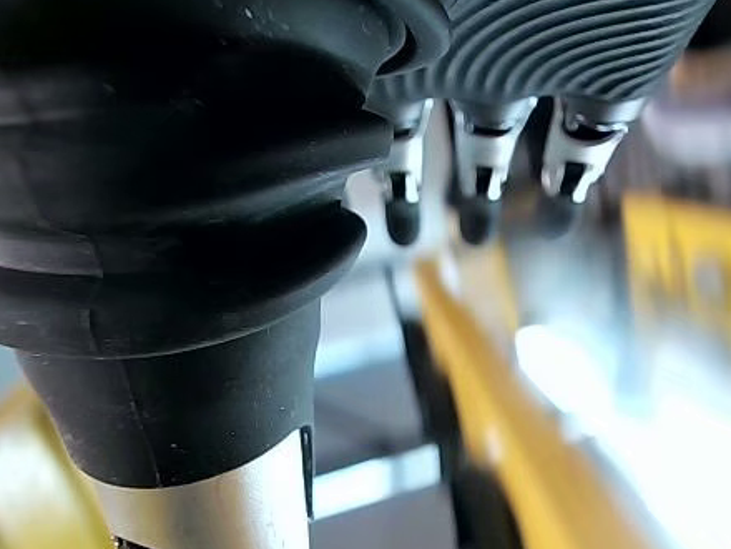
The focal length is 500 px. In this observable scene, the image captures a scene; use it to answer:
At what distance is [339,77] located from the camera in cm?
6.4

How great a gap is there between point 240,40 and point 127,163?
17 millimetres

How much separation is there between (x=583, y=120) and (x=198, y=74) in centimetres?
12.7

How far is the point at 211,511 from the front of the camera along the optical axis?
7.9 centimetres

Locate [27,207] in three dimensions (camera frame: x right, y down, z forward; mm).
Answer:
(-35, -7, 57)

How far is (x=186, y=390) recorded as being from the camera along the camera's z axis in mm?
70

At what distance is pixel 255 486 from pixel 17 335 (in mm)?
39

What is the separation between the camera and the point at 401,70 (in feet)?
0.259

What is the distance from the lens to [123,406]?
0.070m

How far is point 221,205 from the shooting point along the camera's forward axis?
0.193ft

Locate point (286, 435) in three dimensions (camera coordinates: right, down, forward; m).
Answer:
(-0.013, 0.026, 0.081)

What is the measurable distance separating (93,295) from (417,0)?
0.166ft

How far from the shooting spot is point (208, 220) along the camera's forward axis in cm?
6.1

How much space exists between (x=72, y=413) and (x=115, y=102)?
0.044 metres

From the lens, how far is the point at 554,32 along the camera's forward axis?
8.5cm

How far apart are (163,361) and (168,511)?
0.089 ft

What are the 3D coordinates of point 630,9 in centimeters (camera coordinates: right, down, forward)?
(4.2, -4.2, 8.0)

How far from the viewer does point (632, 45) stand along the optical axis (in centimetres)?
8.9
